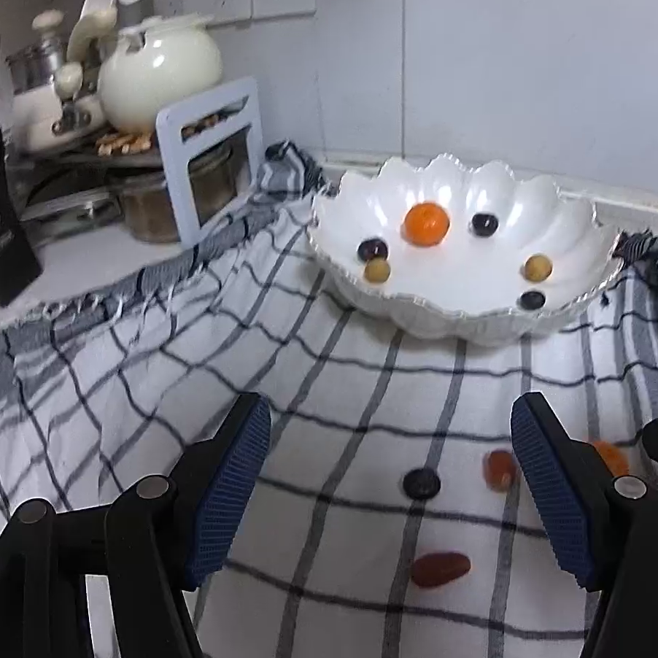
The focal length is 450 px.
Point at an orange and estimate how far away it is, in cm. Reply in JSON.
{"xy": [425, 224], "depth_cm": 44.6}
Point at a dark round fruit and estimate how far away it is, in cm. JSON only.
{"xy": [422, 484], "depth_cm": 24.3}
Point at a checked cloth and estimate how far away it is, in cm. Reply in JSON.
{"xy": [316, 632], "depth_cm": 17.5}
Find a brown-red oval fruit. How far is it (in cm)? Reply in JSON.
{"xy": [433, 570], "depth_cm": 19.6}
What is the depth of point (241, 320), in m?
0.374
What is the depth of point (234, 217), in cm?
47.7
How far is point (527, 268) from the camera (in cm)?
40.6
